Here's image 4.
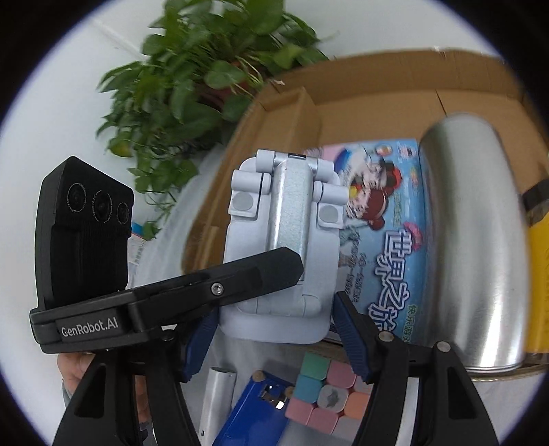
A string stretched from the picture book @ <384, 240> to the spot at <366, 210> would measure 1.2 inches.
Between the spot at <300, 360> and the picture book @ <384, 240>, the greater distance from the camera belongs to the spot at <300, 360>.
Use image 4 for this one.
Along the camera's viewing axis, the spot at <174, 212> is 16.9 inches out.
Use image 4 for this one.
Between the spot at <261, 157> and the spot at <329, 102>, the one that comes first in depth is the spot at <261, 157>.
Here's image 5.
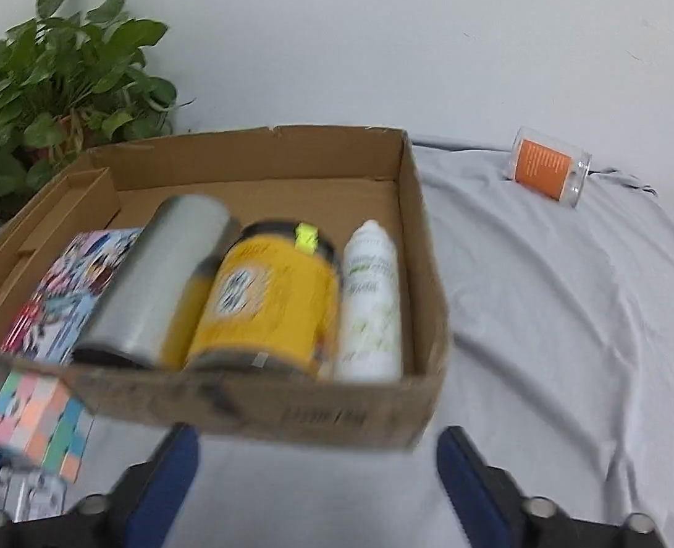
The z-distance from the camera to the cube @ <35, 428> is 6.7 inches.
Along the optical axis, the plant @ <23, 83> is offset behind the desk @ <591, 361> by 2.8 inches.
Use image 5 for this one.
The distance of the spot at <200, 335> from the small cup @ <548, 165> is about 18.4 inches.
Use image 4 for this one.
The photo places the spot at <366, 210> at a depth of 6.2 inches.
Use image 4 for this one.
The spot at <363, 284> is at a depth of 5.4 inches.
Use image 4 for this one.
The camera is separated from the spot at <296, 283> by 4.1 inches.
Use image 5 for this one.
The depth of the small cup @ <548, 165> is 17.2 inches.
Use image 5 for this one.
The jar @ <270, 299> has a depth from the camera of 8.2 inches.
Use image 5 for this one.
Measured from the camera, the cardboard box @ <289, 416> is 7.8 inches away.
